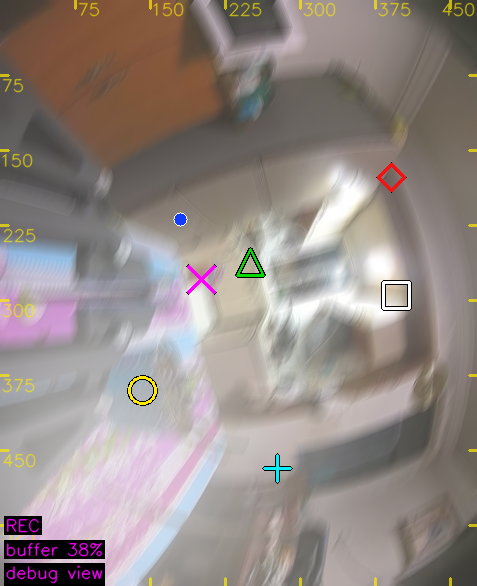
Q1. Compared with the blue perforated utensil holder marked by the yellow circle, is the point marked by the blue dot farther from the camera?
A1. Yes.

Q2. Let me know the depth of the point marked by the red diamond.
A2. 1.16 m.

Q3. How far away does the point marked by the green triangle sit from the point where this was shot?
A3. 3.18 m.

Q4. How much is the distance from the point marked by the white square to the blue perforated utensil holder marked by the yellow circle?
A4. 2.65 m.

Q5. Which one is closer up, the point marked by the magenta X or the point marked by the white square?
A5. The point marked by the white square.

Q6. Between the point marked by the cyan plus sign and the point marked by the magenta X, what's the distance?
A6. 2.24 m.

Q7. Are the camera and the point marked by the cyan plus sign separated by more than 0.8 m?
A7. Yes.

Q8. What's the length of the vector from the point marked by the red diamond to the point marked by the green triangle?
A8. 2.23 m.

